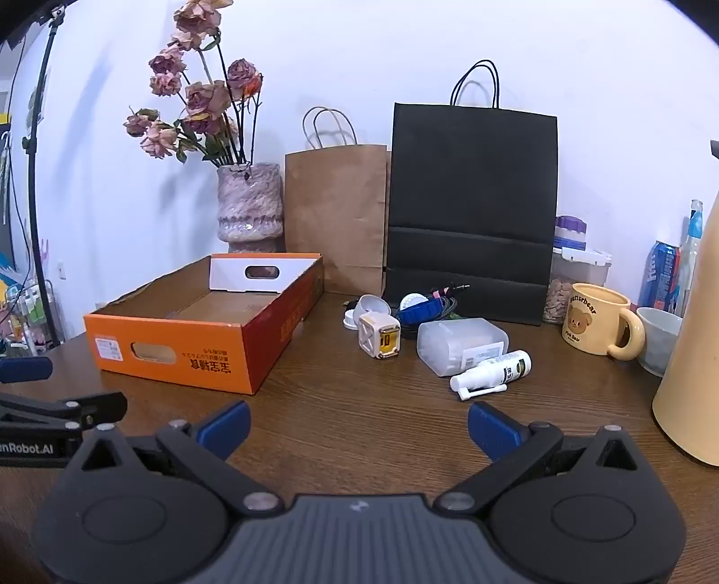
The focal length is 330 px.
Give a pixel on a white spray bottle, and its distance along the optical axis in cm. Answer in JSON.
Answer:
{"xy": [492, 369], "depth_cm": 30.4}

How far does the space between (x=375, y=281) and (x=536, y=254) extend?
27.4 cm

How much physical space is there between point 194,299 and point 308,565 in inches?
23.24

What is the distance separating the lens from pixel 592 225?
491 mm

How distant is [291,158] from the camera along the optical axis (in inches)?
23.10

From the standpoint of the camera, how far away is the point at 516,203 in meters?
0.431

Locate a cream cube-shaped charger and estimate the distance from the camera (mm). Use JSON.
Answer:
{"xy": [380, 340], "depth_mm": 365}

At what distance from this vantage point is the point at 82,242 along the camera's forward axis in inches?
38.15

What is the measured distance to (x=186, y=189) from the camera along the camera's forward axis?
0.735 meters

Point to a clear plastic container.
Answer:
(463, 344)

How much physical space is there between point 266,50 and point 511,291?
28.27 inches

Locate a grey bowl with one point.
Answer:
[661,333]

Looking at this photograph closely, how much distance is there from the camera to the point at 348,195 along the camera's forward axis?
55.3cm

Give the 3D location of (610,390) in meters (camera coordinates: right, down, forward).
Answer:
(0.284, 0.075, 0.298)

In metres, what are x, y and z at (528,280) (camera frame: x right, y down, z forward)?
(0.252, -0.067, 0.459)

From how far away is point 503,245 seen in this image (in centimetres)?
45.7

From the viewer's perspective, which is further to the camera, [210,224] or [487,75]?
[210,224]

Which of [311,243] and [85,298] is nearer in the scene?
[311,243]

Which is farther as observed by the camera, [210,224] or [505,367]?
[210,224]

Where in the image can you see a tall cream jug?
(692,351)

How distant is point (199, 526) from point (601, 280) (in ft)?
1.865

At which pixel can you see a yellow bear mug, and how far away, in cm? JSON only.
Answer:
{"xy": [600, 319], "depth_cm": 36.3}

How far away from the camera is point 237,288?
0.596 metres
